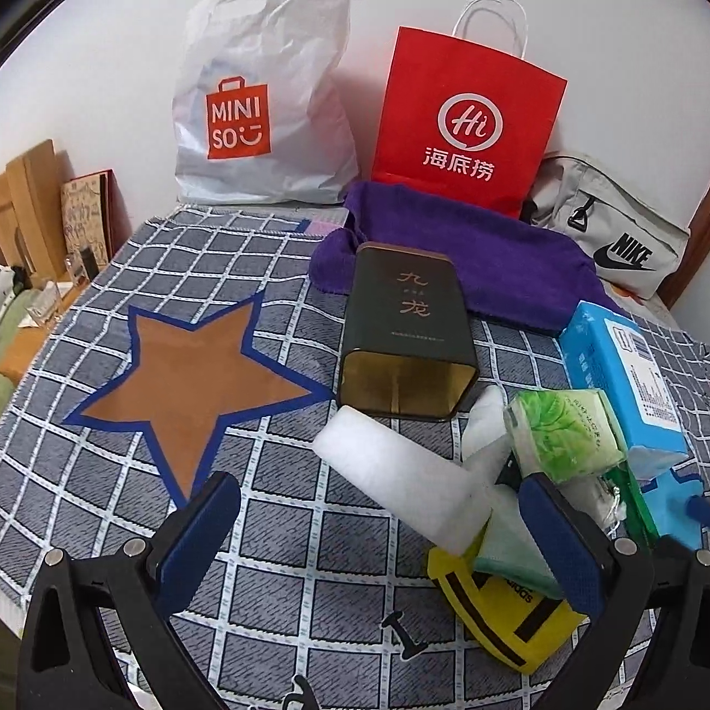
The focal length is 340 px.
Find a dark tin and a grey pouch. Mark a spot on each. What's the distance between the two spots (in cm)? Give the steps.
Dark tin: pixel (407, 327), depth ≈ 19.1 cm
Grey pouch: pixel (615, 240), depth ≈ 40.0 cm
Difference across the image ≈ 40.2 cm
Depth difference = 40.0 - 19.1 = 20.9 cm
Distance = sqrt(difference across the image^2 + depth difference^2) = sqrt(40.2^2 + 20.9^2) = 45.3 cm
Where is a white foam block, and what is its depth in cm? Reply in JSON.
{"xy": [402, 481], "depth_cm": 13.8}
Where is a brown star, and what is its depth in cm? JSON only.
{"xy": [195, 376], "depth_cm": 21.3}
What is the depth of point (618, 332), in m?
0.252
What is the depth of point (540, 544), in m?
0.088
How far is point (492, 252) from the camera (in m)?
0.401
